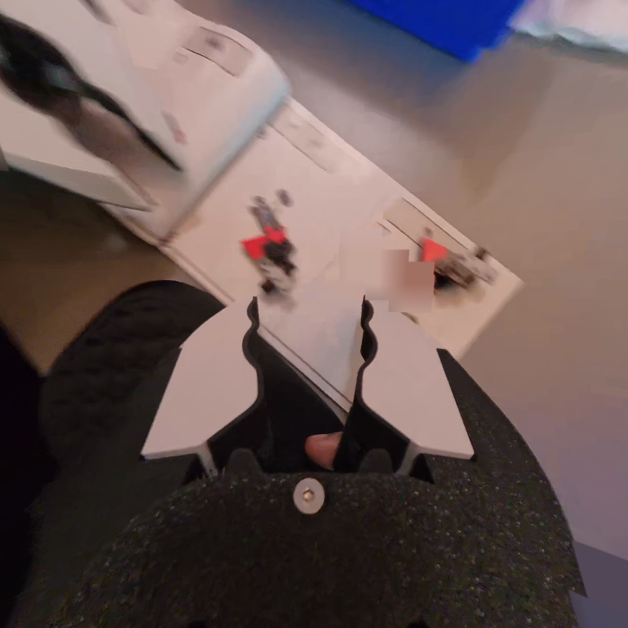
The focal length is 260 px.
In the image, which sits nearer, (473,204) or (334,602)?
(334,602)

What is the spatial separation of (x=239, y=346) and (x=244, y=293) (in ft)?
0.253

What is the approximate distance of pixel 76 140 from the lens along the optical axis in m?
0.168

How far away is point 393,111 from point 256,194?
101mm

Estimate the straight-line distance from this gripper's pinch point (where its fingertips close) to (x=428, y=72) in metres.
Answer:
0.162

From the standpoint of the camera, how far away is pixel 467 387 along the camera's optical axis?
0.251 ft

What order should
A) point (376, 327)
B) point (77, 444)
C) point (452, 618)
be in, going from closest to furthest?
point (452, 618) < point (376, 327) < point (77, 444)

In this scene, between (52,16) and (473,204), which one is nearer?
(52,16)

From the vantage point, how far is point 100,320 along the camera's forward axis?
0.150m

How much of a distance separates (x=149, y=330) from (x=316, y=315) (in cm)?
9.5

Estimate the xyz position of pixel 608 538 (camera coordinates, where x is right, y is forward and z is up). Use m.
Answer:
(0.164, 0.147, -0.125)

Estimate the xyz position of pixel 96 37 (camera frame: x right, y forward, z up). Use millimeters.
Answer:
(-89, 108, 114)

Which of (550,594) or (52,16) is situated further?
(52,16)

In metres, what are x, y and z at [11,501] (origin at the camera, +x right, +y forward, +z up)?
(-0.168, 0.147, -0.105)

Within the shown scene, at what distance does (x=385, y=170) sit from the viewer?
0.537 feet

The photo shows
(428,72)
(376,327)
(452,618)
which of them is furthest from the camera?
(428,72)

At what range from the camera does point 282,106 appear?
0.167 m

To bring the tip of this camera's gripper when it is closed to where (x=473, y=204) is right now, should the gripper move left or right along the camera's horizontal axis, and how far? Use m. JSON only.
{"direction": "right", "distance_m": 0.099}

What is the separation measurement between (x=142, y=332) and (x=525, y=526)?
0.170m

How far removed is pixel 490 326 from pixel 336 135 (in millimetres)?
150

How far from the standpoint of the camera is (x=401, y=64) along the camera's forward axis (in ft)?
0.547

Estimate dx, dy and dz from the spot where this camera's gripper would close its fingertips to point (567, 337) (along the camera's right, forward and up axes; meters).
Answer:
(0.151, 0.011, -0.023)

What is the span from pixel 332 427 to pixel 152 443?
10.1 centimetres

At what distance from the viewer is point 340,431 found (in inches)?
5.79

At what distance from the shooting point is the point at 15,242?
0.170 metres

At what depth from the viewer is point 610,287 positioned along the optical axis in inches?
6.11

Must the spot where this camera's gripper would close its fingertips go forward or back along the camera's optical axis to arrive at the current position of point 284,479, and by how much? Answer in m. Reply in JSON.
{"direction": "back", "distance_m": 0.092}
